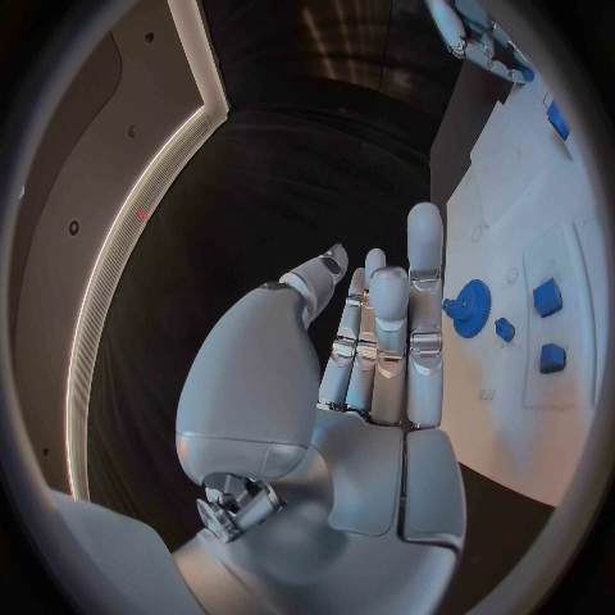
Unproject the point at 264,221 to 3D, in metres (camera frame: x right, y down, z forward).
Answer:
(-0.215, -0.328, 0.767)

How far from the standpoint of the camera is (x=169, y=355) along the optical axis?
0.649 m

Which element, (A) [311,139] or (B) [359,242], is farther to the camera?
(A) [311,139]

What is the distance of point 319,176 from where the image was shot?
2.673ft

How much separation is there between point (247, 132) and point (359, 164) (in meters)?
0.914

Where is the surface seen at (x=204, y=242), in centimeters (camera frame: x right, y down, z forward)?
(-54.6, -26.9, 77.8)

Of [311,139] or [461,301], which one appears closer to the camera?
[461,301]

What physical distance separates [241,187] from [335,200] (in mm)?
533

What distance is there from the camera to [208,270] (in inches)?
28.74

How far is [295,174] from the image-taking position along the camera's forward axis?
834mm

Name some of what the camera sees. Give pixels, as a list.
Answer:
- gear (469, 306)

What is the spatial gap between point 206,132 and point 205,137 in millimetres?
43

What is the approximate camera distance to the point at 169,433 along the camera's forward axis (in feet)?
1.835

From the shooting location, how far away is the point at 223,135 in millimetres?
1103

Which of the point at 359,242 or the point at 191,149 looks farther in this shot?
the point at 191,149

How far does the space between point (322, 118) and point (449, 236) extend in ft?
4.099

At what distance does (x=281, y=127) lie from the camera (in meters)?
1.001

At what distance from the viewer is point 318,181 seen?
2.640 feet
